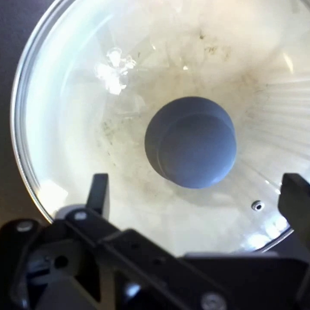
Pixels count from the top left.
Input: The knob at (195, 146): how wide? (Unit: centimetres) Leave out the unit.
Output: 6.1
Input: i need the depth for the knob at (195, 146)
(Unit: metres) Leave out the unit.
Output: 0.202
